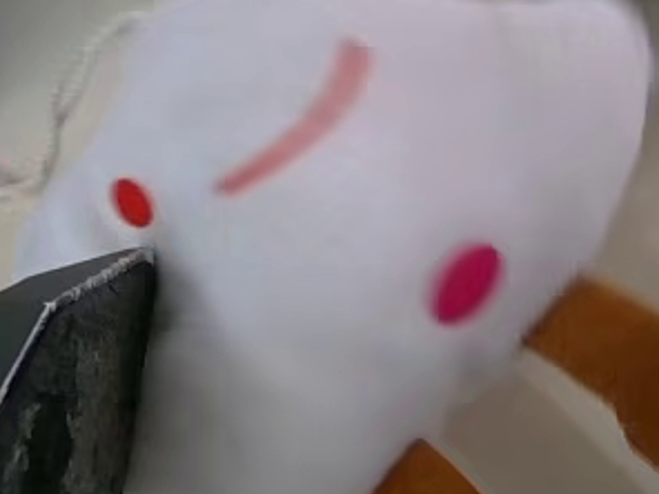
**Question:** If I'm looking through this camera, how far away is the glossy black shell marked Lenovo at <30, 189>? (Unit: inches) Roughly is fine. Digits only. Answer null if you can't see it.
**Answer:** null

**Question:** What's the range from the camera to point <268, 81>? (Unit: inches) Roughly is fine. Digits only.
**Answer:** 4

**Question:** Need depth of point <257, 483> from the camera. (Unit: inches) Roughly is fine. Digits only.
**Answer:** 4

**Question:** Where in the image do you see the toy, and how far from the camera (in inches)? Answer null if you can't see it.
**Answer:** <368, 248>, 3 inches

